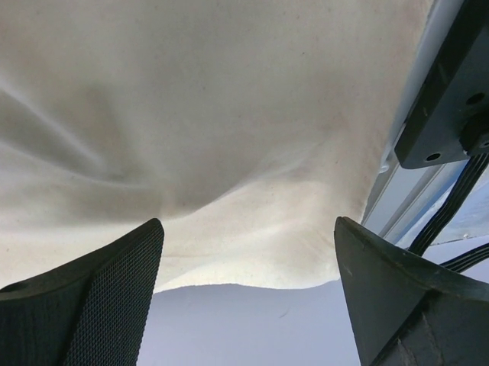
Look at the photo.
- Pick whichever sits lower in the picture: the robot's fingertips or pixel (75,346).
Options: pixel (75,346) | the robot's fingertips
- pixel (75,346)
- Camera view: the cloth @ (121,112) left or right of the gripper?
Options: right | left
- left
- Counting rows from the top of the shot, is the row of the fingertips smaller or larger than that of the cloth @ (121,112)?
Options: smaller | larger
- larger
